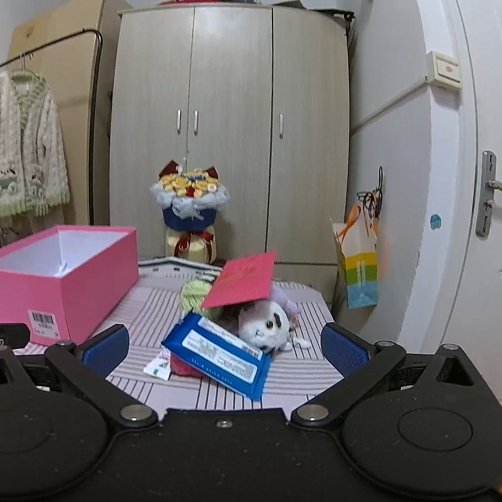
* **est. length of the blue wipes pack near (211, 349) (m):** 0.128
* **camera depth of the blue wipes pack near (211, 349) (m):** 0.339
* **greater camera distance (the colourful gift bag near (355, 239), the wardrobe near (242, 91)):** wardrobe
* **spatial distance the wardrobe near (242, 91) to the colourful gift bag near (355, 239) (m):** 0.772
